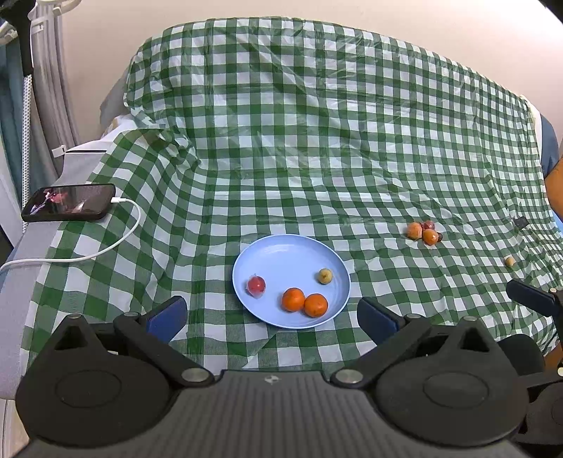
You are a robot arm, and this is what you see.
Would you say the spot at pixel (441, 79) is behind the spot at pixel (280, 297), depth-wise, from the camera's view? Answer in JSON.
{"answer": true}
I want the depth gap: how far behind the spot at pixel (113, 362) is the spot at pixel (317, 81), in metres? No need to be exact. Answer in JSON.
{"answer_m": 0.56}
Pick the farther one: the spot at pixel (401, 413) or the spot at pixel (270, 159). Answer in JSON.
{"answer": "spot at pixel (270, 159)"}
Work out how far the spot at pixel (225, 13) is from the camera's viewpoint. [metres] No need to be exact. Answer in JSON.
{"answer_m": 0.58}
